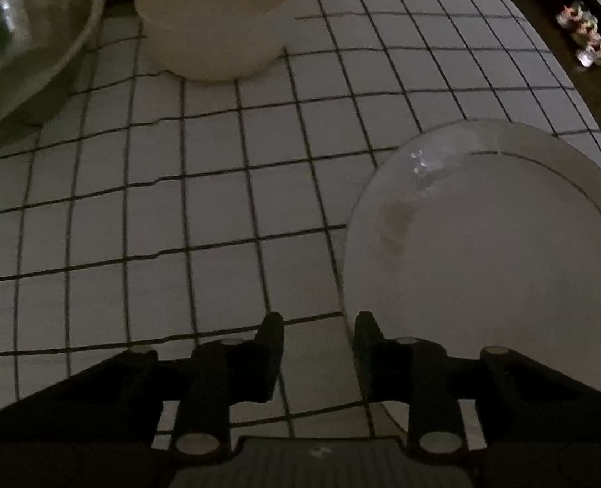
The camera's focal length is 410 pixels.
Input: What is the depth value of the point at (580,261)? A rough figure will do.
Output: 8 in or so.
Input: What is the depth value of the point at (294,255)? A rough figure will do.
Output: 9 in or so.
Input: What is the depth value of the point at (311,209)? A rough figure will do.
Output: 9 in or so.
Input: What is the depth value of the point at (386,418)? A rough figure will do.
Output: 8 in or so.
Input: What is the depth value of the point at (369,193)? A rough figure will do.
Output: 8 in or so.
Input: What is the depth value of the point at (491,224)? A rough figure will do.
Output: 9 in or so.
